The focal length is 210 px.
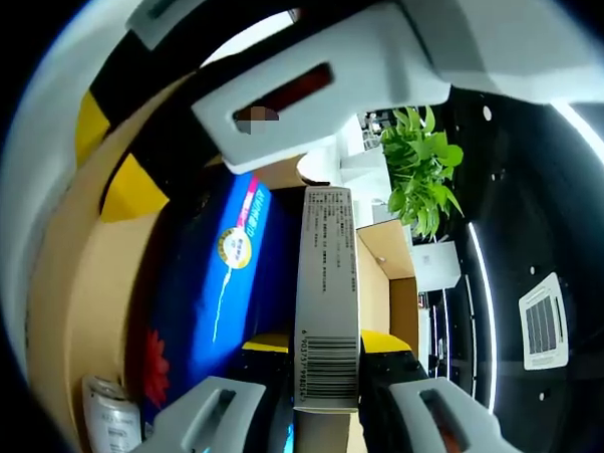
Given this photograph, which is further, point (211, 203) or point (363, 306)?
point (363, 306)

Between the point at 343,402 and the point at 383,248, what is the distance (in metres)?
0.16

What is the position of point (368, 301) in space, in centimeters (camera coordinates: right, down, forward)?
(6.0, 6.8, 17.7)

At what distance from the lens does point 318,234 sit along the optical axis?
110mm

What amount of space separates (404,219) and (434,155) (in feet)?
0.64

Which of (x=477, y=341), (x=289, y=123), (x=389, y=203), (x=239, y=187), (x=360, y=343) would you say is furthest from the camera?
(x=477, y=341)

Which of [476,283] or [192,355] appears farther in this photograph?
[476,283]

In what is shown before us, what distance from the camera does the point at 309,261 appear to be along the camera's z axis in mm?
102

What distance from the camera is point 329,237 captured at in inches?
4.26

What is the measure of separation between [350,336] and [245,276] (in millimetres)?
55

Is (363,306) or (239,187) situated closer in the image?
(239,187)

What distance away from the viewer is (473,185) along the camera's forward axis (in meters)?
3.11

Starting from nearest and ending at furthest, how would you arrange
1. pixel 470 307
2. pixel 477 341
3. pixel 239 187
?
pixel 239 187, pixel 477 341, pixel 470 307

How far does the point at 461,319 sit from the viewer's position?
3.67 m

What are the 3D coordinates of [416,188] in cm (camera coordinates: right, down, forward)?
(28.5, -9.9, 47.0)

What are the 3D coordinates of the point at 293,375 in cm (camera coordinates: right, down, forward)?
(-0.5, 6.3, 7.4)

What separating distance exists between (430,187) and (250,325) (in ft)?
1.72

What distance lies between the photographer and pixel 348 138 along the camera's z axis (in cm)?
80.4

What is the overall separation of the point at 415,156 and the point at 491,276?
158.43 inches

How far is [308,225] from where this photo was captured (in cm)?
11.3

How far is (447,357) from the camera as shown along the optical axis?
361.2 centimetres

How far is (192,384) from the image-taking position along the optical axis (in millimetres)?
58

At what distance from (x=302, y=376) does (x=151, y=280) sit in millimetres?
96
